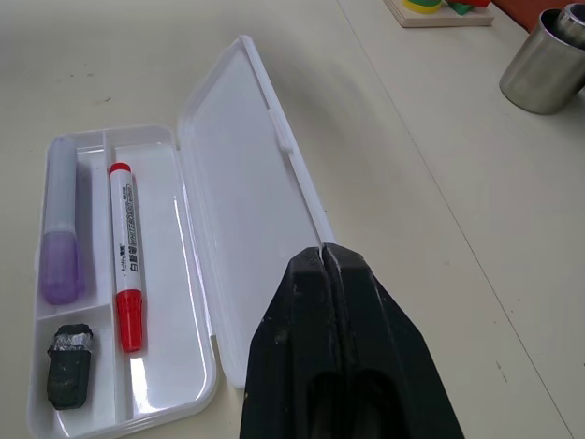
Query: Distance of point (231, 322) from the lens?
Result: roughly 20.0 cm
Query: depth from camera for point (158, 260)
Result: roughly 23.0 cm
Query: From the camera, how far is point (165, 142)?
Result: roughly 28.3 cm
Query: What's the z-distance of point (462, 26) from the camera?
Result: roughly 46.8 cm
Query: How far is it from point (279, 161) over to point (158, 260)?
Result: roughly 10.7 cm
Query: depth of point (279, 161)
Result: roughly 18.0 cm
